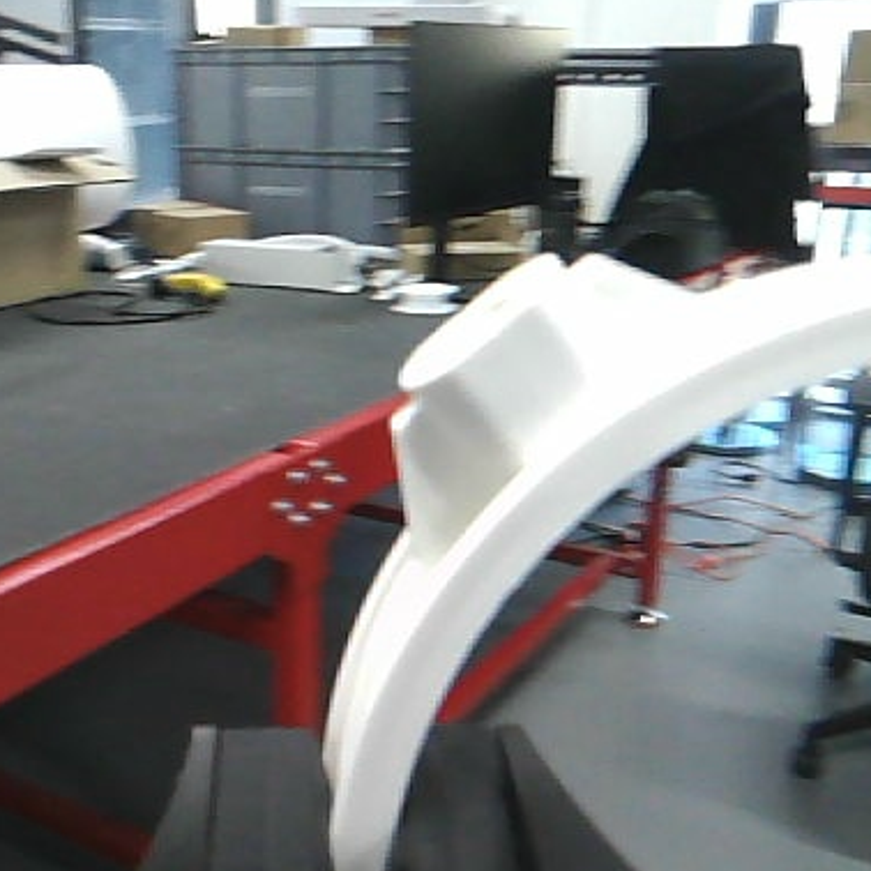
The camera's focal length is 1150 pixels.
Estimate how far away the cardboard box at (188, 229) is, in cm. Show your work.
True span: about 25.9 cm
Opposite edges: (132, 229), (250, 229)
Span in pixels = 250 - 132 = 118 px
Distance from the camera = focal length * true span / span in pixels = 1150 * 25.9 / 118 = 252.4 cm
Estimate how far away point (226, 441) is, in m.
1.280
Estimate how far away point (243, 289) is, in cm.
216.4
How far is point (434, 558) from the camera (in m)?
0.113
